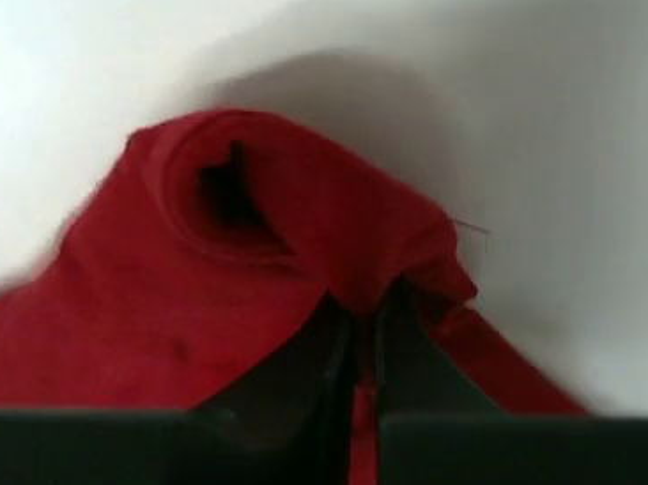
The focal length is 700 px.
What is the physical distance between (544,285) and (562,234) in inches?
0.55

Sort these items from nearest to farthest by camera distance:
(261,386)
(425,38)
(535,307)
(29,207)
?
(261,386), (425,38), (535,307), (29,207)

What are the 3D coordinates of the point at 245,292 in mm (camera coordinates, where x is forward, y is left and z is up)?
(150, 16, -11)

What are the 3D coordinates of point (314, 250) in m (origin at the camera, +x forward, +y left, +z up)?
(0.129, 0.002, -0.001)

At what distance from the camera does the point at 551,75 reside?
0.115m

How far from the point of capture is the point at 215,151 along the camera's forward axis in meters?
0.127

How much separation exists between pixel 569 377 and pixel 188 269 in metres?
0.089

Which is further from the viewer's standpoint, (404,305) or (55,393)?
(55,393)

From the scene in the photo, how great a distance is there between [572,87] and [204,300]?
0.089 m

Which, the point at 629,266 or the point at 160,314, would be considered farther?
the point at 160,314

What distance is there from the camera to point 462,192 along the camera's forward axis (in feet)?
0.440

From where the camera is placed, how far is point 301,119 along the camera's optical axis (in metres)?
0.134

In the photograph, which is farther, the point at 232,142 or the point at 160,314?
the point at 160,314

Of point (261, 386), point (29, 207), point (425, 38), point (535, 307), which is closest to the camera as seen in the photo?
point (261, 386)

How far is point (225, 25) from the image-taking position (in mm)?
127

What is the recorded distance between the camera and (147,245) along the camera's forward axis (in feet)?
0.500

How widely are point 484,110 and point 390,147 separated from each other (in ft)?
0.066

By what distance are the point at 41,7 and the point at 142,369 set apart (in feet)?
0.278

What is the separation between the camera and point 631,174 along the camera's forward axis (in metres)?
0.122

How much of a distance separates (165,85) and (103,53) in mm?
13

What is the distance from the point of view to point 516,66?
11.6 centimetres

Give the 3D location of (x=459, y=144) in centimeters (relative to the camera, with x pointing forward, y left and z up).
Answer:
(12.8, -2.6, 1.8)

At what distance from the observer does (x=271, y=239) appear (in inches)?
5.47
